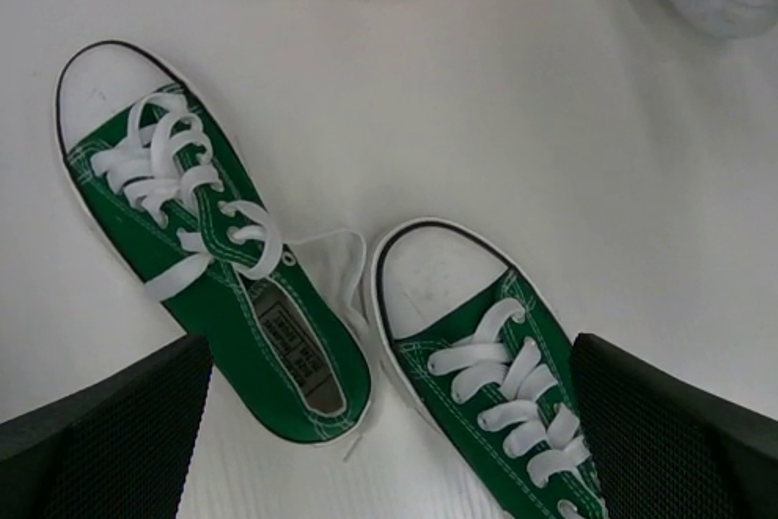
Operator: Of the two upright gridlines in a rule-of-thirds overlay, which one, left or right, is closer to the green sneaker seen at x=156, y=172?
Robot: left
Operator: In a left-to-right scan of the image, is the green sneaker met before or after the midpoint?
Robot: before
